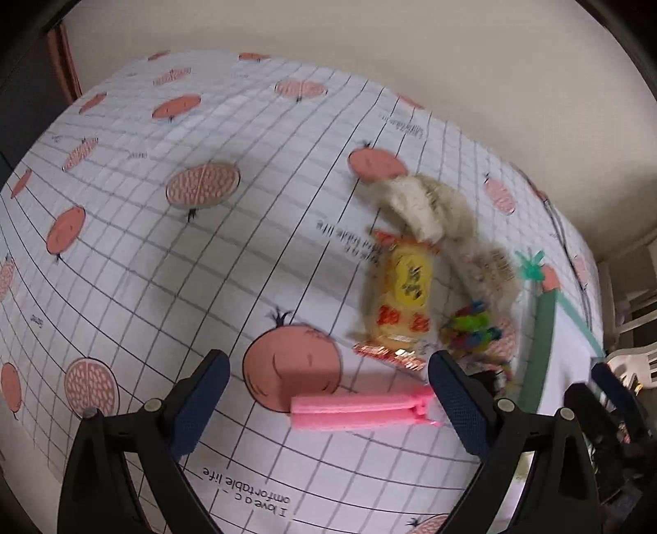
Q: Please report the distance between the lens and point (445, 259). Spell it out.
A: two hundred nineteen millimetres
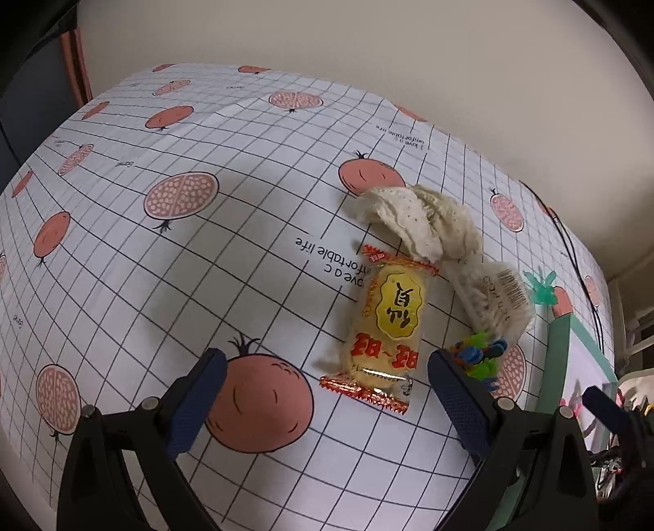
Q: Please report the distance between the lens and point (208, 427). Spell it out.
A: one hundred eighteen millimetres
